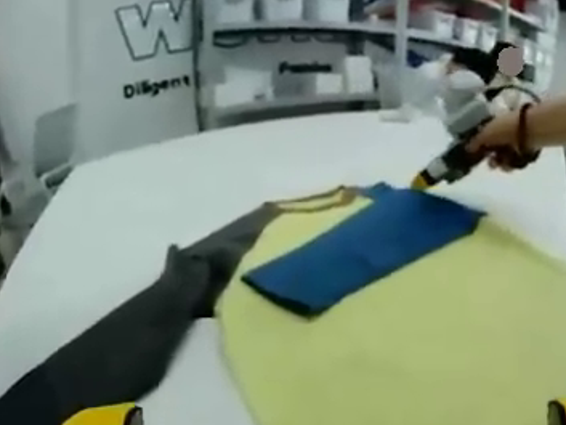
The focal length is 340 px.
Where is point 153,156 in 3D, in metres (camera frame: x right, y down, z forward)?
(-0.353, -0.155, 0.867)

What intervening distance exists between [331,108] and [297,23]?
952mm

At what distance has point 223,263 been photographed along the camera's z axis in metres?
0.340

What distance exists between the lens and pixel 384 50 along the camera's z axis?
9.771ft

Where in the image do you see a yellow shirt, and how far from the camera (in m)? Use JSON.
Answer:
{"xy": [452, 350], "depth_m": 0.213}

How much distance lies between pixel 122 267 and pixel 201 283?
12.9 cm

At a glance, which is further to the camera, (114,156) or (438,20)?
(438,20)

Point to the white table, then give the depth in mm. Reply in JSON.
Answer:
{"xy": [148, 190], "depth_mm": 609}

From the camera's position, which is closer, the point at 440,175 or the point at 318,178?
the point at 440,175

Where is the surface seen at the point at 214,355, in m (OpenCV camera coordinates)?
(-0.056, 0.105, 0.239)

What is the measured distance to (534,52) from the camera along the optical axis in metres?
3.378

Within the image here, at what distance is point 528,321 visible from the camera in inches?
8.75

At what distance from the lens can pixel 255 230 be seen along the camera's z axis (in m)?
0.405

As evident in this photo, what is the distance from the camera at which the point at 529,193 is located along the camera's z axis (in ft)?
1.585

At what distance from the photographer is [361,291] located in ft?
0.948

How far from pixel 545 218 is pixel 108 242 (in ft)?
2.066

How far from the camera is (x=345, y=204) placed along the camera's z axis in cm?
45.6

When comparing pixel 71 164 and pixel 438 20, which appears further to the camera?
pixel 438 20

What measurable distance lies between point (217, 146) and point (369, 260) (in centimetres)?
63.9
